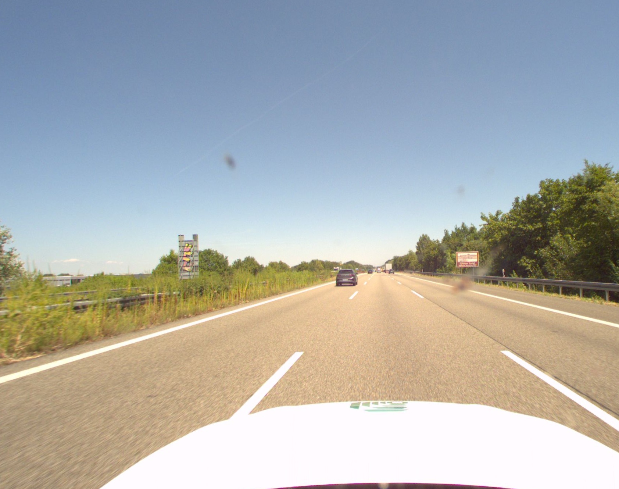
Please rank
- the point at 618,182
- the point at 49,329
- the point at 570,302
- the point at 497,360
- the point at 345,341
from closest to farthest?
the point at 497,360 → the point at 345,341 → the point at 49,329 → the point at 570,302 → the point at 618,182

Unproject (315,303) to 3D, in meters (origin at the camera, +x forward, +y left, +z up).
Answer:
(16.07, -0.40, -2.64)

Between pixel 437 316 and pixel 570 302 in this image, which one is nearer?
pixel 437 316

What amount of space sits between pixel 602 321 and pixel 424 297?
31.2 ft

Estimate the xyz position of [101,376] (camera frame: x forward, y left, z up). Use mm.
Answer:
(5755, 2958, -1924)

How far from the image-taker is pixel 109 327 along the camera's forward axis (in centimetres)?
954

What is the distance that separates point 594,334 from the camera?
266 inches

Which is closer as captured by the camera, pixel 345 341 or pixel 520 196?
pixel 345 341

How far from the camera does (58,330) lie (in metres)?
8.99

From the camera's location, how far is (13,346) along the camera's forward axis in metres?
7.45

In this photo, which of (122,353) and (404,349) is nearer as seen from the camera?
(404,349)

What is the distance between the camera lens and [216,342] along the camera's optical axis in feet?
25.9

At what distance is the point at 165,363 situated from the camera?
6.38 metres

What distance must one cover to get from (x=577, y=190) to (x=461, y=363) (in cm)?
2008

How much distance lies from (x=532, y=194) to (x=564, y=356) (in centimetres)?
2881

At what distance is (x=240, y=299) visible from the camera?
712 inches

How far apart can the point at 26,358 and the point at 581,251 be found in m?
27.4

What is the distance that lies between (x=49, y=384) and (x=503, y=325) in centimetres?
896

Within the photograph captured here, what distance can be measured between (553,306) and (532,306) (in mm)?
729

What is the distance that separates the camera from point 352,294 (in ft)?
70.3

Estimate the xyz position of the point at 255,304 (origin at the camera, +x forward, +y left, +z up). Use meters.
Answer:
(16.61, 2.26, -2.68)

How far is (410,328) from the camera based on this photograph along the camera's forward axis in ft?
27.6

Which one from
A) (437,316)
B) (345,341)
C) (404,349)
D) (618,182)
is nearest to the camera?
(404,349)
